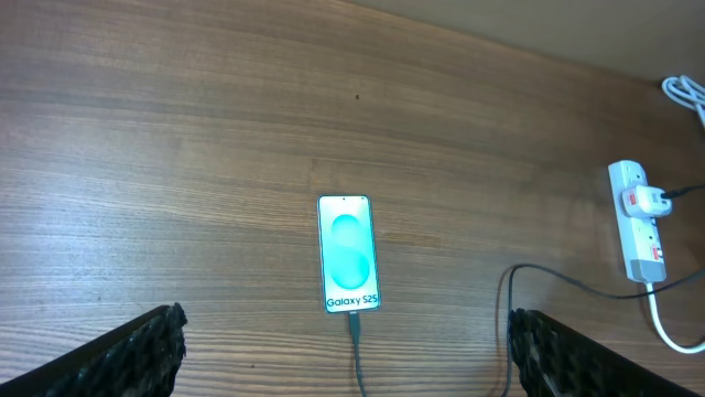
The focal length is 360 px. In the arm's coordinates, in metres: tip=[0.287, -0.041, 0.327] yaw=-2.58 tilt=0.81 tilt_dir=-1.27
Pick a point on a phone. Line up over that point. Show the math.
Phone: at (348, 257)
Where the gripper would land: (272, 318)
Offset right in the image ≈ 0.088 m
Offset up in the image ≈ 0.074 m
Image right, in the arm's axes = (cos(yaw), sin(yaw)) = (cos(-2.58), sin(-2.58)) = (-0.846, -0.533)
Image up, in the arm's axes = (-sin(yaw), cos(yaw)) = (0.533, -0.846)
Move = offset right * image right + offset up * image up = 0.088 * (-0.846, -0.533) + 0.074 * (0.533, -0.846) = (-0.035, -0.110) m
Goal = tip + move = (0.287, -0.041) + (-0.035, -0.110) = (0.252, -0.151) m
Length of the move = sqrt((-0.035)^2 + (-0.110)^2) = 0.115 m
Lined up before moving (within 0.02 m)? 0.115 >= 0.02, so no
